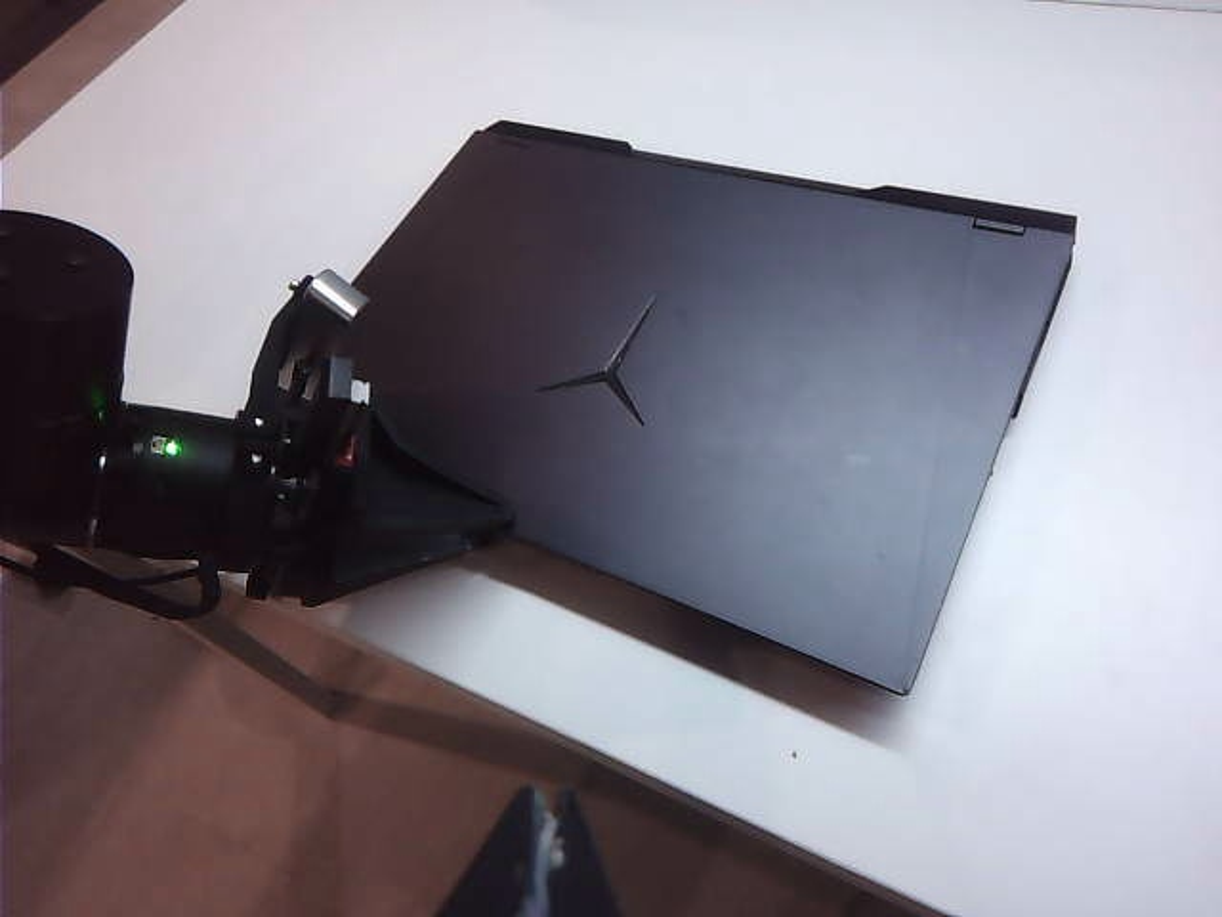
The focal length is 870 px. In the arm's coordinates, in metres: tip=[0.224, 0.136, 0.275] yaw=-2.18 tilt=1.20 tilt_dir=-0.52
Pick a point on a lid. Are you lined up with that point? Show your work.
Lid: at (764, 383)
Going straight down, the gripper lands: below the picture
Error right in the picture ≈ 0.021 m
Error up in the picture ≈ 0.244 m
Picture right, in the arm's axes = (cos(yaw), sin(yaw)) = (cos(-2.18), sin(-2.18)) = (-0.572, -0.820)
Picture up, in the arm's axes = (-sin(yaw), cos(yaw)) = (0.820, -0.572)
Move = error right * picture right + error up * picture up = 0.021 * (-0.572, -0.820) + 0.244 * (0.820, -0.572) = (0.188, -0.157) m
Target = tip + move = (0.224, 0.136) + (0.188, -0.157) = (0.412, -0.021) m
Length of the move = sqrt(0.188^2 + (-0.157)^2) = 0.245 m
Lined up (within 0.02 m)? 0.245 >= 0.02, so no
